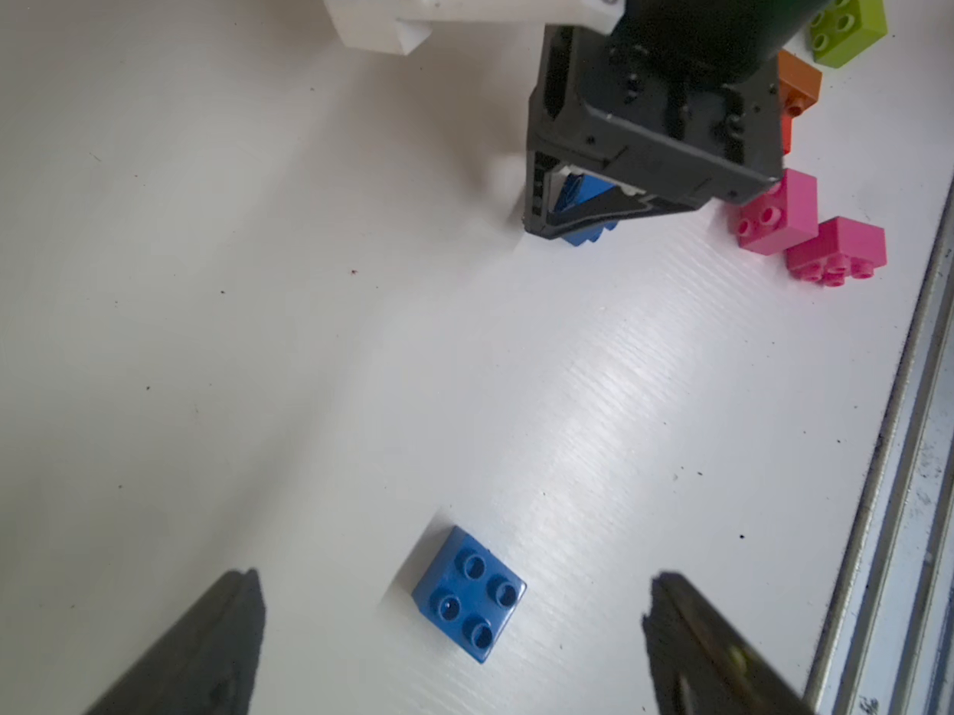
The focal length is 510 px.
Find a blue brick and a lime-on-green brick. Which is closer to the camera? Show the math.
Blue brick: pixel (469, 592), depth ≈ 19.9 cm
Lime-on-green brick: pixel (847, 27), depth ≈ 30.5 cm
Depths: 19.9 < 30.5
Closer to the camera: blue brick
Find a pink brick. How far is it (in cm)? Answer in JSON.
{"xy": [842, 254], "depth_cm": 26.4}
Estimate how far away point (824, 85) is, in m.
0.327
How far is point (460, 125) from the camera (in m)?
0.257
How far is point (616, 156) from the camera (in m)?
0.156
